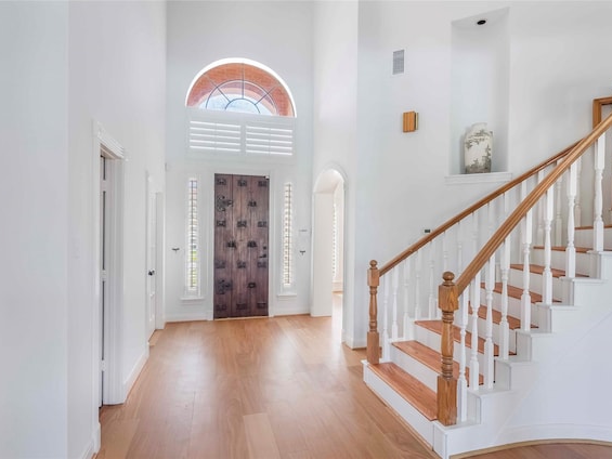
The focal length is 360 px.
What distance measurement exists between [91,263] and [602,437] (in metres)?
3.46

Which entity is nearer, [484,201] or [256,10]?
[484,201]

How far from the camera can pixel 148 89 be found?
3907 mm

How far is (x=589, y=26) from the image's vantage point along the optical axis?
3.29m

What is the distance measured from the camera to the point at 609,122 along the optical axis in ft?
7.42

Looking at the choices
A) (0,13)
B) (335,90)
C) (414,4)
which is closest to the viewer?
(0,13)

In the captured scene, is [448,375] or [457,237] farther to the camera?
[457,237]

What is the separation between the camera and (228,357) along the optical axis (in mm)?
3808

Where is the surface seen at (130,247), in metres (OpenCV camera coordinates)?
(-1.52, 0.16, 3.13)

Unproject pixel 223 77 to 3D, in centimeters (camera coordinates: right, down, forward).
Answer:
(-129, -239, 564)

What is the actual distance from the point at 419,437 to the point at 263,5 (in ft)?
19.7

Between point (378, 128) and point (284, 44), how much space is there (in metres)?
2.60

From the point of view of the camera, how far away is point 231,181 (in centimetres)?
544

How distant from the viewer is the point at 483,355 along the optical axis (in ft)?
7.80

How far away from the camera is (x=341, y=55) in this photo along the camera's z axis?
454 cm

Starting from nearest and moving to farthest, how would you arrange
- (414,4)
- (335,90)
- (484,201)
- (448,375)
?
(448,375)
(484,201)
(414,4)
(335,90)

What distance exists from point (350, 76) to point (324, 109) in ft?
3.25

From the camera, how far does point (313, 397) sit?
115 inches

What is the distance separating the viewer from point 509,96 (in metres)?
3.54

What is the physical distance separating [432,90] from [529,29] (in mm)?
1007

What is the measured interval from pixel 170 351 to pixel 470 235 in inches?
136

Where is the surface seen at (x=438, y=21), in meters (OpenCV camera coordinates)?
(1.44, -2.27, 3.86)

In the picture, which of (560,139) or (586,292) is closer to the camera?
(586,292)
